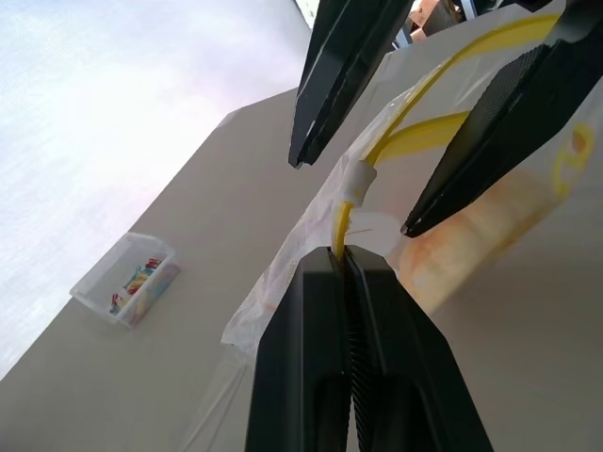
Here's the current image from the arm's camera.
Who is nearer to the camera, point x=311, y=53 or point x=92, y=288? Answer in a sentence.
Answer:
When point x=311, y=53 and point x=92, y=288 are compared by distance to the camera, the closer is point x=311, y=53.
Who is nearer to the camera, point x=490, y=110 or point x=39, y=247? Answer in a sentence.
Answer:
When point x=490, y=110 and point x=39, y=247 are compared by distance to the camera, the closer is point x=490, y=110.
Who is nearer to the camera, point x=144, y=345 or point x=569, y=61? Answer in a sentence.
Answer:
When point x=144, y=345 and point x=569, y=61 are compared by distance to the camera, the closer is point x=569, y=61.
How far away from the viewer does point x=134, y=252 sit? Answer in a sentence.
Answer:
Point x=134, y=252 lies at roughly 20 inches from the camera.
What's the 3D distance point x=144, y=345 to point x=569, y=61? Answer in a sentence.
Answer:
The vector from point x=144, y=345 to point x=569, y=61 has a length of 16 inches.
